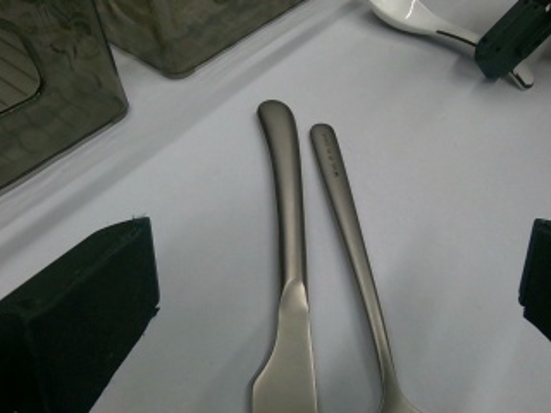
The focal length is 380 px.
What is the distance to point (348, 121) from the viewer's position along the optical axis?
7.96 inches

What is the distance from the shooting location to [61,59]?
157 mm

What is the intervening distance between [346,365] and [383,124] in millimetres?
128

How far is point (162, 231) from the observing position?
16.0cm

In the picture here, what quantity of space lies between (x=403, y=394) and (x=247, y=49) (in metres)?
0.208

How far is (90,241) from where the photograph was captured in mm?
79

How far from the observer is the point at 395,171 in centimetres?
18.2

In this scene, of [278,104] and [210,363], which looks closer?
[210,363]

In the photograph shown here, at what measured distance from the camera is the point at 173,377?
5.01 inches

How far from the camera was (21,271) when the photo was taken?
149 mm

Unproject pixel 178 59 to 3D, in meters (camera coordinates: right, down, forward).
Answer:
(-0.052, -0.080, 0.207)

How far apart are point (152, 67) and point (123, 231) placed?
16.9cm

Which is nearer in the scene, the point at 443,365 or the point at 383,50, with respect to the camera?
the point at 443,365

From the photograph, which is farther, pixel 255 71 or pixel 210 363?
pixel 255 71

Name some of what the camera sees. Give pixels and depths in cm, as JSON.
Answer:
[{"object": "butter knife", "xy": [284, 258], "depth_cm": 15.0}]

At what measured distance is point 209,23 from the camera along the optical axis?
8.24 inches

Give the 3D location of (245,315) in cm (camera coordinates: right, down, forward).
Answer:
(-1.1, 4.0, 14.0)

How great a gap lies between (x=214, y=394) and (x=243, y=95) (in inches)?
6.00
